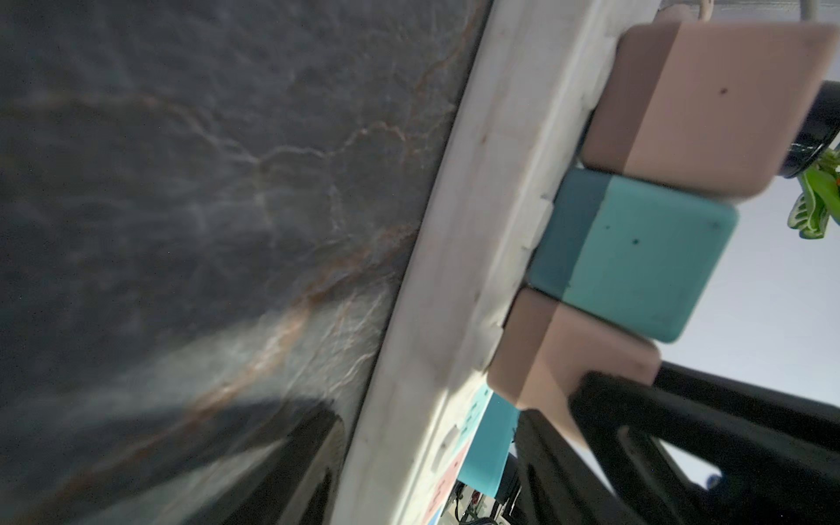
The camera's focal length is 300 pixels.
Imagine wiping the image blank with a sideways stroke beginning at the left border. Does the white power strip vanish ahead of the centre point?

No

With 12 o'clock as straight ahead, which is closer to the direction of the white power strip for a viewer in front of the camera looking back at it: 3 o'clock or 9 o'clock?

9 o'clock

